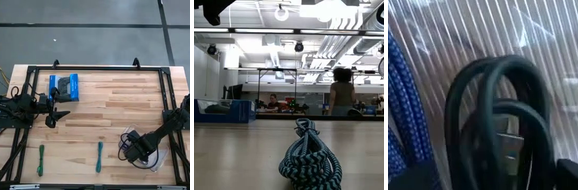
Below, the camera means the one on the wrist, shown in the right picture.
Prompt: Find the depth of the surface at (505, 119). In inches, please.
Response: Close to 4.2 in.

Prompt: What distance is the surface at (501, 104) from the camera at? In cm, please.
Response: Close to 10.4 cm.

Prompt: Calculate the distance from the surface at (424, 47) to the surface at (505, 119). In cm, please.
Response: Roughly 4.0 cm.

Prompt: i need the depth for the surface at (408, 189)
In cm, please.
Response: 7.7 cm.

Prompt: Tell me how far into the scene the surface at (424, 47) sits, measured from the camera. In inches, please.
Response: 4.6 in from the camera.

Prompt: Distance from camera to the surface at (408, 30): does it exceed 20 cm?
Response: No.

